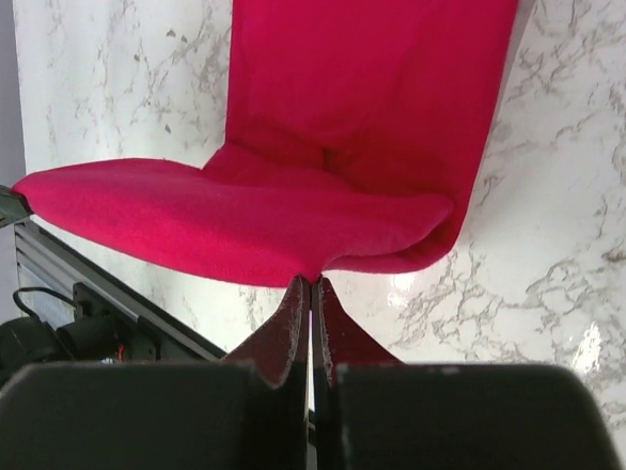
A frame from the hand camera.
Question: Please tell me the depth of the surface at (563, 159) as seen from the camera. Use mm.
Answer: approx. 235 millimetres

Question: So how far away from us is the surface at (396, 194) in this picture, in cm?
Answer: approx. 29.0 centimetres

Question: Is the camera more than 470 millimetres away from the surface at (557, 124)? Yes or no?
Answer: no

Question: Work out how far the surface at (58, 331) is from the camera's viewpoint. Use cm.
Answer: approx. 52.4 centimetres

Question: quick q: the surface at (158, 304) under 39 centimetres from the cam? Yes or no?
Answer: no

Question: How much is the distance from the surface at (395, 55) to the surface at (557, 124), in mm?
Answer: approx. 108 millimetres

